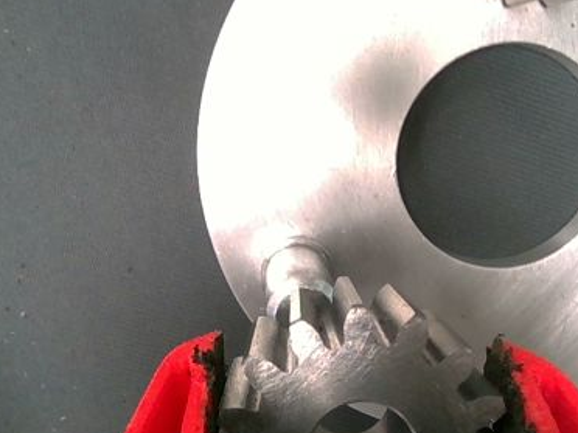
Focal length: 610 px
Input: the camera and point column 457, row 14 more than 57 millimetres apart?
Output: Yes.
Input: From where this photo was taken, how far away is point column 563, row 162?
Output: Around 142 millimetres.
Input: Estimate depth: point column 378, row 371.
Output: Around 79 millimetres.
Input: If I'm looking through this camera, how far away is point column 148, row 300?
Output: Around 143 millimetres.
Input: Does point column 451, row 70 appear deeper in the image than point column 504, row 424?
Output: Yes.
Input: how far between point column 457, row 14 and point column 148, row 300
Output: Around 94 millimetres.
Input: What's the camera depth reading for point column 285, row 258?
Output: Around 128 millimetres.
